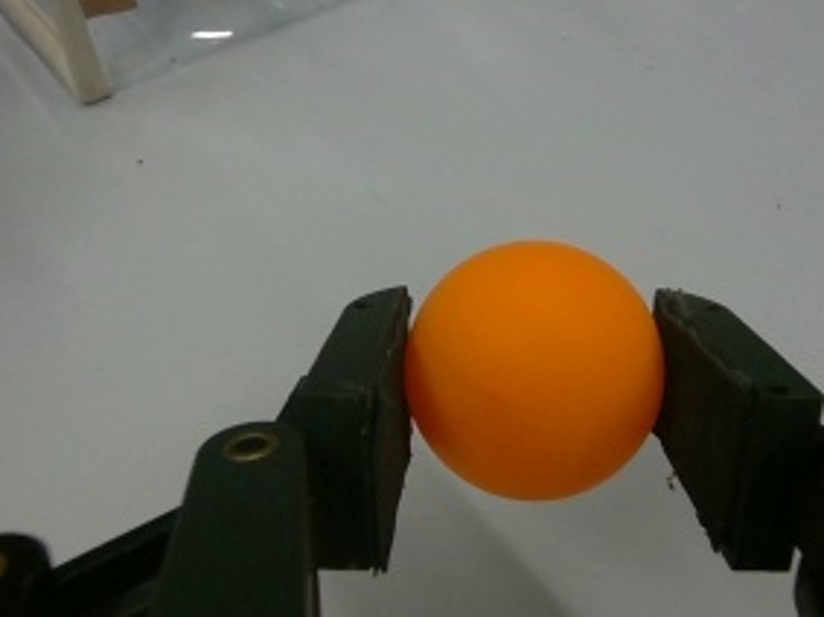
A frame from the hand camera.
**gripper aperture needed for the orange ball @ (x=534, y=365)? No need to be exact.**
3 cm

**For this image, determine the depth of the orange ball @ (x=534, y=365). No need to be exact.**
7 cm

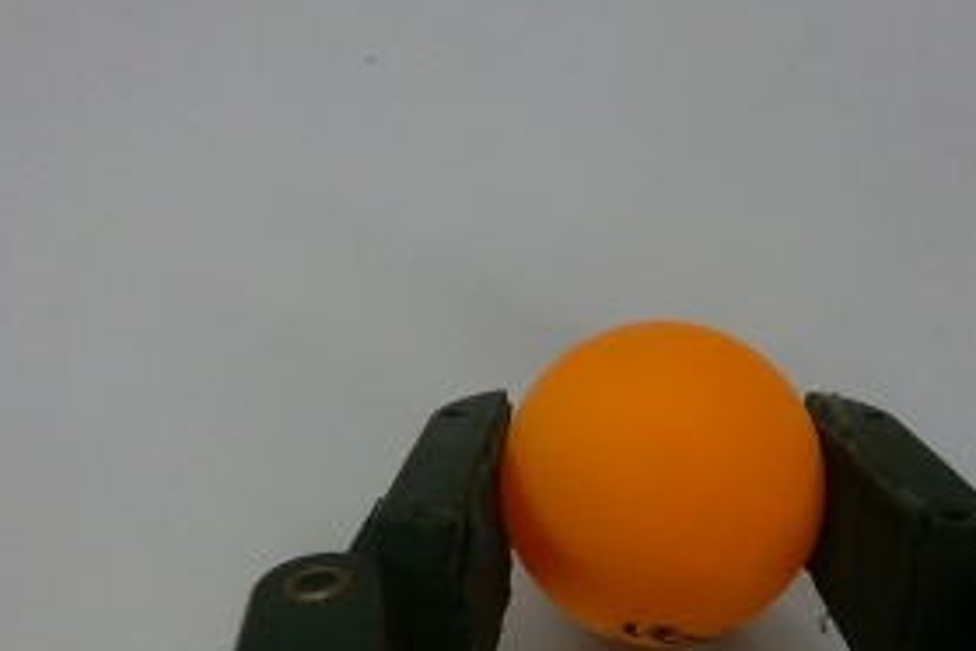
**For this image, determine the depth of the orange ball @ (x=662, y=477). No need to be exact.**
7 cm

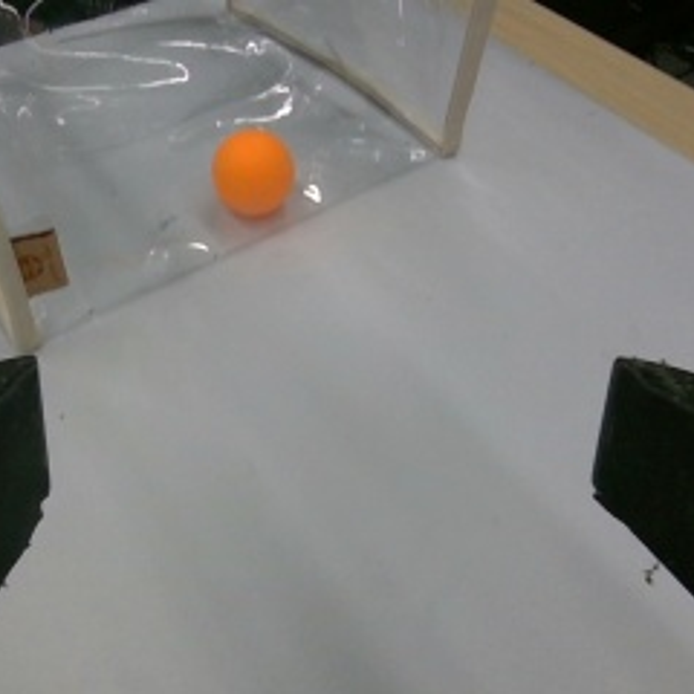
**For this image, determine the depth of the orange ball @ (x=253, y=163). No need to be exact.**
29 cm

